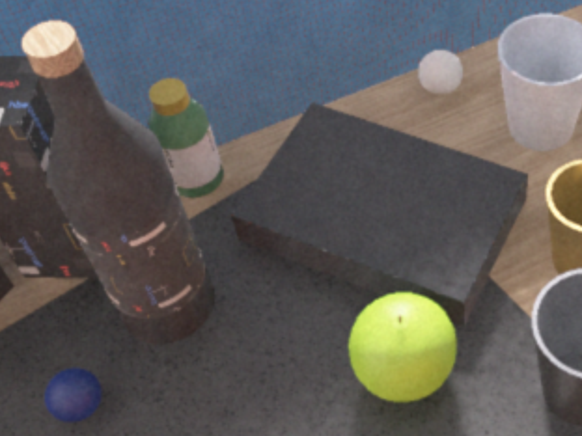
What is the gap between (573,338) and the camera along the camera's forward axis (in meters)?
0.746

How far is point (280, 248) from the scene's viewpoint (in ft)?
2.786

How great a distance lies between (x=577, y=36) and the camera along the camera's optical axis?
845 millimetres

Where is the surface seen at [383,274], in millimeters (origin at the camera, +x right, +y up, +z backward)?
(74, -46, -795)

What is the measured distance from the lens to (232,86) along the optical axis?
1178 mm

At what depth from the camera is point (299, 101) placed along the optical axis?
1240mm

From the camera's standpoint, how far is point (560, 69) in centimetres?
88.4

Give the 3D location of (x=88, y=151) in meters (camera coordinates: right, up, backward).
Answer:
(-0.126, 0.043, -0.659)

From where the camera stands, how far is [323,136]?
884 millimetres

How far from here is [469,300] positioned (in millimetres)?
780

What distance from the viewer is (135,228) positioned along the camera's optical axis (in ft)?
2.315
